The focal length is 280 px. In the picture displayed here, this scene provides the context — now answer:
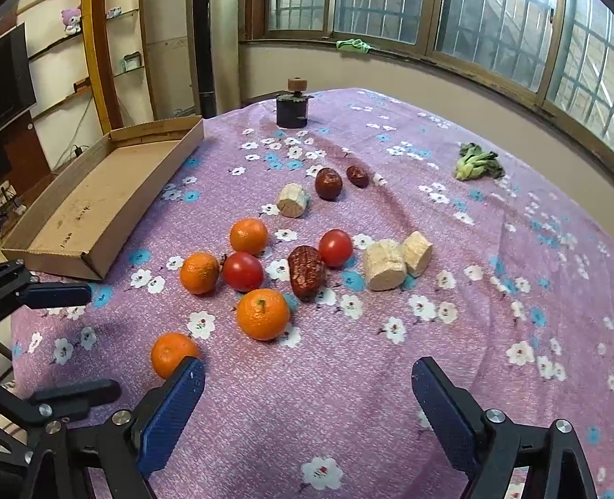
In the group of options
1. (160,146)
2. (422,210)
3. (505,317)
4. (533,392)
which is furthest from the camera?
(160,146)

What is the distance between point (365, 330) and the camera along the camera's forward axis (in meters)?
0.196

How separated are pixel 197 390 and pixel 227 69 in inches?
83.80

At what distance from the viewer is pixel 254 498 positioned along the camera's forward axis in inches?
4.31

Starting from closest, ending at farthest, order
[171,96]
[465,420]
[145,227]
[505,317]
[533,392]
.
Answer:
[465,420] → [533,392] → [505,317] → [145,227] → [171,96]

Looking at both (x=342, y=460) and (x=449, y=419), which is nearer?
(x=449, y=419)

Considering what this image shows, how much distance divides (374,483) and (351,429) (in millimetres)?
41

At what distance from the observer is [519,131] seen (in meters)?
0.872

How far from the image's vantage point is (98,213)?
0.881 feet

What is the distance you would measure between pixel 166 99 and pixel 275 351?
7.572 feet

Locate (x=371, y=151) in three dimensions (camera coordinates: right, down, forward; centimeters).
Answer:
(9.9, -15.5, 40.6)

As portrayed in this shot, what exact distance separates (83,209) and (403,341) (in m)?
0.395

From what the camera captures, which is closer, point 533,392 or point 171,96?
point 533,392

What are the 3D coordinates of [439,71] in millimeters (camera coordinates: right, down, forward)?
(612, -863, 1000)

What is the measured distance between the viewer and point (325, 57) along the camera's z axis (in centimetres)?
137.1

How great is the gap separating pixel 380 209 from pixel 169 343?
0.804ft

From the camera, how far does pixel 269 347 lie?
0.183m

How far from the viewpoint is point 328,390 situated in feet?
0.535

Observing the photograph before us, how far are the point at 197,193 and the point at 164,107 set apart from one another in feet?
6.849

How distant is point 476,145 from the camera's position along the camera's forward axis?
1.442ft

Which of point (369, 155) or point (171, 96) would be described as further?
point (171, 96)

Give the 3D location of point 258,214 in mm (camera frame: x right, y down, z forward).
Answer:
(-49, -36, 283)

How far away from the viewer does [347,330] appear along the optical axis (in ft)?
0.640
